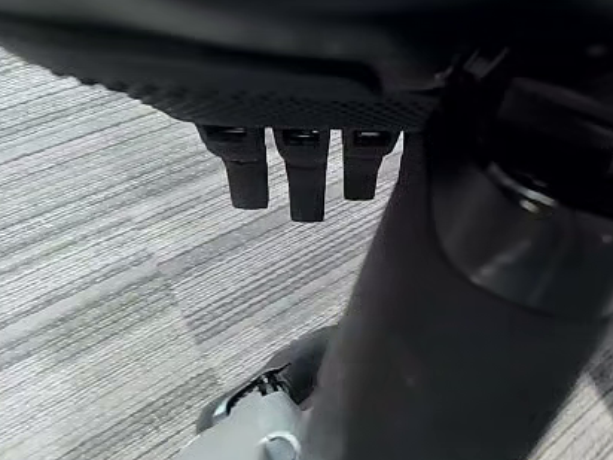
Tell me if the point at column 265, row 200 is beyond 30 centimetres from the camera. Write 1 for yes and 0 for no.
0
Need depth of the point at column 515, row 456 from the camera.
around 8.1 centimetres
Which is closer: the point at column 520, row 334, the point at column 33, row 273?
the point at column 520, row 334
distance the point at column 506, row 305 and the point at column 520, row 334
around 0.6 centimetres
